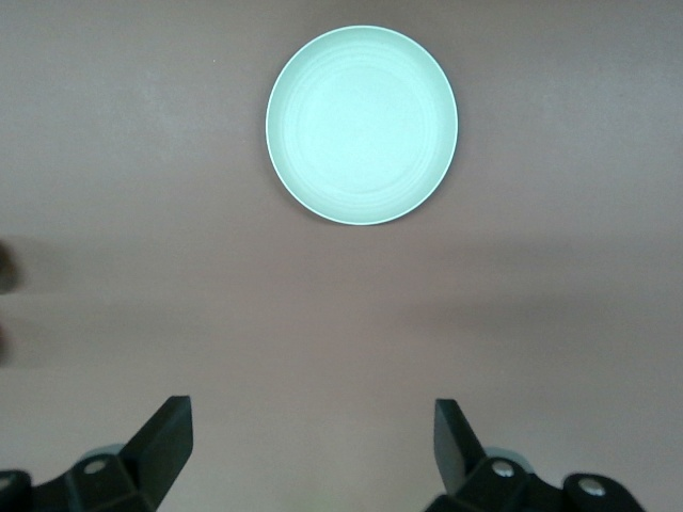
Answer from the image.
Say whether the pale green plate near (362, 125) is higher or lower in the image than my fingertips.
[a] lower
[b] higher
[b] higher
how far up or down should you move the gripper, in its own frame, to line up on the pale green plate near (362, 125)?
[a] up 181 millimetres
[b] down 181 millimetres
[a] up 181 millimetres
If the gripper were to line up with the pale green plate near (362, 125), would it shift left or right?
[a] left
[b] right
[b] right
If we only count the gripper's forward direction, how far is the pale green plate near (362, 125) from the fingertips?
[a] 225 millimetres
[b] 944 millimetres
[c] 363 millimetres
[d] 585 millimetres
[c] 363 millimetres
